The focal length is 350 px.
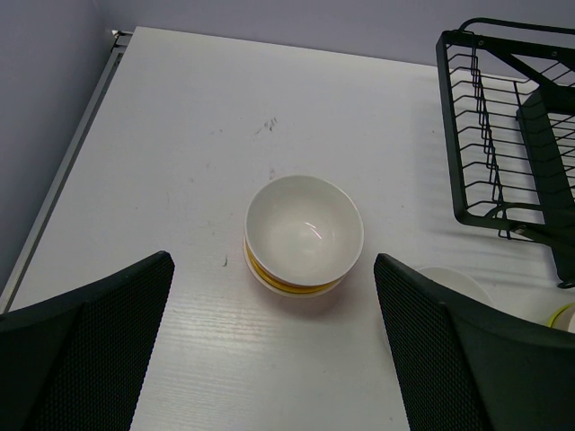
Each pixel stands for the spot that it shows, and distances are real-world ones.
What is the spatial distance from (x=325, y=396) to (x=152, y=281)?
0.974ft

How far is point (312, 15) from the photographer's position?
1.758 ft

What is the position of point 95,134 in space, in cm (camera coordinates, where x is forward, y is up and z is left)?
(48.5, 11.6, 26.5)

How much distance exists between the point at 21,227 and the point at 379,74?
559mm

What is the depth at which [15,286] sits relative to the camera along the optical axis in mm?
398

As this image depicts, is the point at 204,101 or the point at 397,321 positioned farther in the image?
the point at 204,101

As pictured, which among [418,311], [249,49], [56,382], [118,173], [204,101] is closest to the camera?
[56,382]

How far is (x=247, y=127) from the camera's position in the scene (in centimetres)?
50.4

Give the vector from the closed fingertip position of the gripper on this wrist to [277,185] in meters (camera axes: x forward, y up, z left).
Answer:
(0.205, 0.050, 0.003)

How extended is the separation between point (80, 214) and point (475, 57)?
53.7 centimetres

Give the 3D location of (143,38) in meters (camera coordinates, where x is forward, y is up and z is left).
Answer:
(0.572, 0.295, 0.235)

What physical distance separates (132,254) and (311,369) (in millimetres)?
242

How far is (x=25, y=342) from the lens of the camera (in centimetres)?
6.7

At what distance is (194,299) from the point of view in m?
0.395

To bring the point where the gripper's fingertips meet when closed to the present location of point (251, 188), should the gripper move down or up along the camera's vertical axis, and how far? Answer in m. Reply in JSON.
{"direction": "up", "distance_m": 0.057}

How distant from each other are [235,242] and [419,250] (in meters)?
0.228

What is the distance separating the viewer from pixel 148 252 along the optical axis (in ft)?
1.363

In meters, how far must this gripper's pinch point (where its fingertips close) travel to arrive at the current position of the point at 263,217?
0.209

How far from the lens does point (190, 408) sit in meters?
0.348

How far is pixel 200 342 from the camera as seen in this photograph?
1.231 ft

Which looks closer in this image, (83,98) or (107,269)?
(107,269)

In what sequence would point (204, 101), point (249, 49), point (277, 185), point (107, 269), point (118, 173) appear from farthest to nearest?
point (249, 49)
point (204, 101)
point (118, 173)
point (107, 269)
point (277, 185)

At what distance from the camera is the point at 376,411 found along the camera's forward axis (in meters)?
0.358

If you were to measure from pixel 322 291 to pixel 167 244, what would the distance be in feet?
0.646

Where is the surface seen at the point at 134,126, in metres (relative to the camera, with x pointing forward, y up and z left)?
(0.494, 0.130, 0.214)

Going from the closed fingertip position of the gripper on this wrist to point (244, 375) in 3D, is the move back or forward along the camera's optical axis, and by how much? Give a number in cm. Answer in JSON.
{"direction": "forward", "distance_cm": 21.5}

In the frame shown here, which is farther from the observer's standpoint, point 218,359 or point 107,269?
point 107,269
